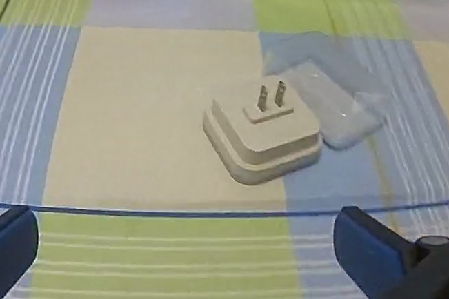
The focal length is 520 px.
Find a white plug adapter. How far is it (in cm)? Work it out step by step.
Location: (260, 129)
Opposite edges: (214, 147), (310, 110)
Apparent span = sqrt((310 - 214)^2 + (147 - 110)^2) = 103 px
Physical span: about 6.3 cm
Distance from the camera = focal length * physical span / apparent span = 520 * 6.3 / 103 = 31.8 cm
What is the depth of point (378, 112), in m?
0.353
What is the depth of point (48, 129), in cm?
31.7
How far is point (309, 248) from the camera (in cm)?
27.2
